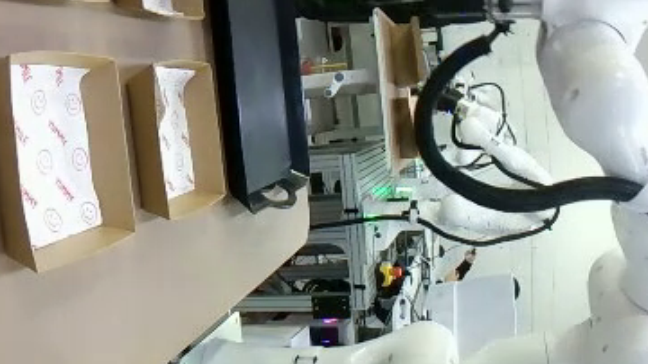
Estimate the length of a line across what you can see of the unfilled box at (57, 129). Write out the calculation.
True span ≈ 15.5 cm
Endpoints: (47, 51), (74, 260)
Apparent span = √((74 - 47)² + (260 - 51)²) = 211 px
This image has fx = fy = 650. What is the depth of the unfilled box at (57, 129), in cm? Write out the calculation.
Depth = focal length · true span / apparent span = 650 · 15.5 / 211 = 47.7 cm
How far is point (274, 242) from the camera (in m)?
0.964
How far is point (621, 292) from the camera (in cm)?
73.6
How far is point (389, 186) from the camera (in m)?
3.054
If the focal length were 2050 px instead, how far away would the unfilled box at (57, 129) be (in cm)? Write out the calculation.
Depth = focal length · true span / apparent span = 2050 · 15.5 / 211 = 150.6 cm
